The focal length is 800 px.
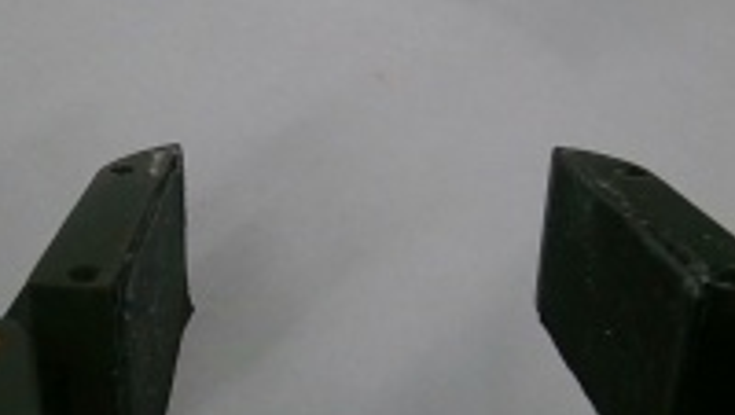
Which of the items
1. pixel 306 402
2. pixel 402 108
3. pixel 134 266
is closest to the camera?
pixel 134 266

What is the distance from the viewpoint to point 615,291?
0.291 ft

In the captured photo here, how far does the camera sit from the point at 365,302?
0.142 m

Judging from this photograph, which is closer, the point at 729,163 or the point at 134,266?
the point at 134,266

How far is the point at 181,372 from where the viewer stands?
0.127 m

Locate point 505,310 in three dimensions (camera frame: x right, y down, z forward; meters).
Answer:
(0.025, 0.019, 0.151)

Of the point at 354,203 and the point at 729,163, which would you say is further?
the point at 729,163

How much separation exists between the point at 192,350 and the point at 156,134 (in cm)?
3.9

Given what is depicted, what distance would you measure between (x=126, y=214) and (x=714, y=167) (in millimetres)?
140

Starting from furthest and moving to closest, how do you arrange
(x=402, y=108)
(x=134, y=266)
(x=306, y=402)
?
1. (x=402, y=108)
2. (x=306, y=402)
3. (x=134, y=266)

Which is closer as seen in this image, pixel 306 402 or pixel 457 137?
pixel 306 402

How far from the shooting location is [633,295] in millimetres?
85

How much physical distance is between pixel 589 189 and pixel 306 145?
0.218 feet

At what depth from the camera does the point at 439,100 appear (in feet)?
0.532

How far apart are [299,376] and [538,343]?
46 millimetres

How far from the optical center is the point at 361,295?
0.142 meters

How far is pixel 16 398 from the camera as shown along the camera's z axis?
0.204 ft

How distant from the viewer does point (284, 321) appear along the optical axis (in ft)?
0.446

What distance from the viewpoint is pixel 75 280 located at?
0.238ft

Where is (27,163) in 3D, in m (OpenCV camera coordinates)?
(-0.057, -0.007, 0.129)

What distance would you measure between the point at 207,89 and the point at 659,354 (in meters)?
0.094

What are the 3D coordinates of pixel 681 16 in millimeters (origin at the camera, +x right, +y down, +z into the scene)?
(73, -45, 194)

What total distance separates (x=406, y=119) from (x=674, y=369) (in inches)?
3.53
